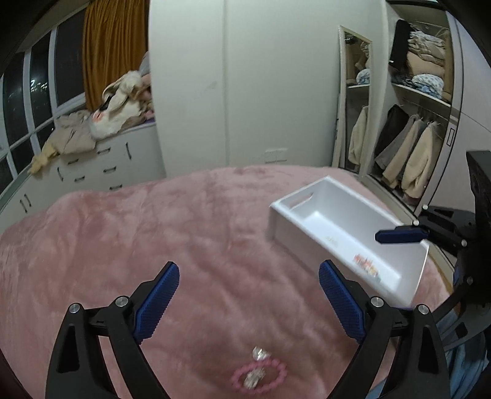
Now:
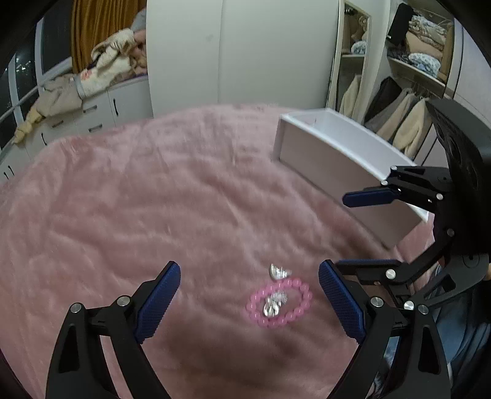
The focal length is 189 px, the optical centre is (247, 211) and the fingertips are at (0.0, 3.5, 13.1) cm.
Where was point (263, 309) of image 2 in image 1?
[244, 381]
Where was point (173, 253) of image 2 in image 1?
[173, 334]
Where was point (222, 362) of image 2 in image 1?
out of view
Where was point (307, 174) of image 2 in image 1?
[300, 255]
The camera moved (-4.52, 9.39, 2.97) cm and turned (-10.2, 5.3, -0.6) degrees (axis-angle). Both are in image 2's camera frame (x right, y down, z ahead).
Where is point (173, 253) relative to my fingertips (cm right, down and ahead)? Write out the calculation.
Match in image 1: (173, 334)
Lens distortion: too large to triangulate
Depth by eye ~ 22.9 cm
Right of the camera ~ -9.6 cm
Down from the camera ~ 5.5 cm
Offset = (right, down, depth) - fingertips = (-9.6, 5.5, 22.9) - (0.0, 3.5, 13.1) = (-9.6, 2.0, 9.8) cm
If I closed now, would that point be between the fingertips? no
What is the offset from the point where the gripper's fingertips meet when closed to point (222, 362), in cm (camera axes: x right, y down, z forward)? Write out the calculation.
Match in image 1: out of view, so can't triangulate
Depth by eye ~ 15.2 cm
Right of the camera ~ -2.6 cm
Down from the camera ~ 16.0 cm
Offset = (right, down, depth) - fingertips = (-2.6, 16.0, 15.2) - (0.0, 3.5, 13.1) = (-2.6, 12.5, 2.1) cm
If I closed now, would that point be between the fingertips? no
